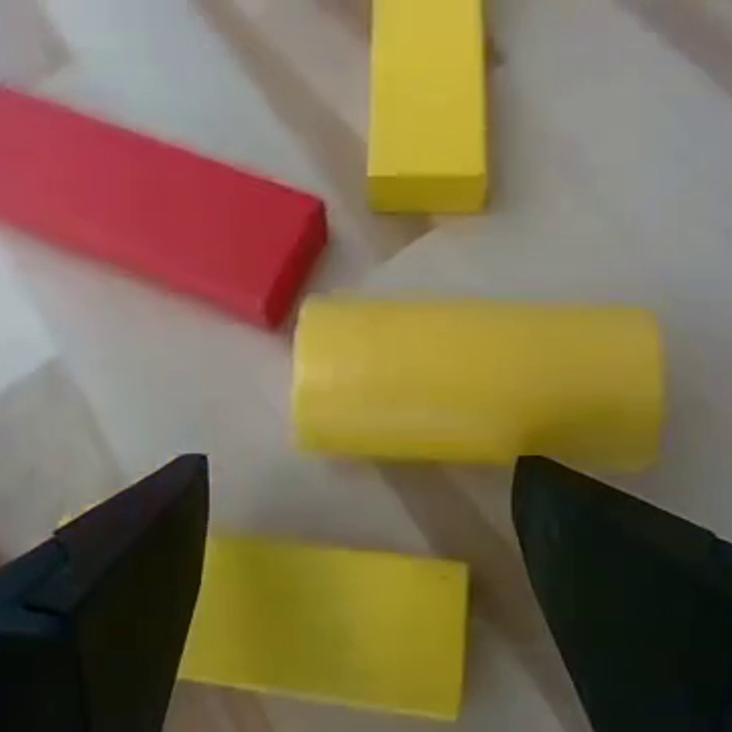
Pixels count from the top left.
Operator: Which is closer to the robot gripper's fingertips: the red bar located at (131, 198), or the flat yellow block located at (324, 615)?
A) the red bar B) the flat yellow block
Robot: B)
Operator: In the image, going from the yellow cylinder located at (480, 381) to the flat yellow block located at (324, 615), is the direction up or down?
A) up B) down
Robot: B)
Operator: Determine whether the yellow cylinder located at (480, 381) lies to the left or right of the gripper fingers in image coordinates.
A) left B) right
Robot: B)
